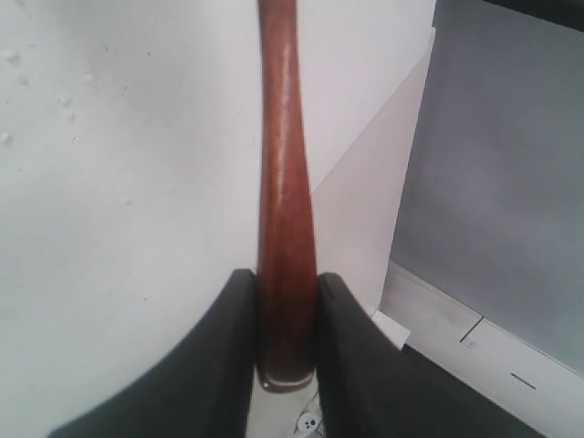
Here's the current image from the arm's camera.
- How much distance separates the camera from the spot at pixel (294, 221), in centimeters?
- 11.1 centimeters
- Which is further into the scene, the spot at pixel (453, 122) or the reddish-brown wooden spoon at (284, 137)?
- the spot at pixel (453, 122)
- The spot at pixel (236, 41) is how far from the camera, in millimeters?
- 301 millimeters
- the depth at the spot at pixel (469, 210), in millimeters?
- 1325 millimeters
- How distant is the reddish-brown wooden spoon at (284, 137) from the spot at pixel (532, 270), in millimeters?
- 1436 millimeters
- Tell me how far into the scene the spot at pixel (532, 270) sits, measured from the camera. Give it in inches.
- 52.7 inches
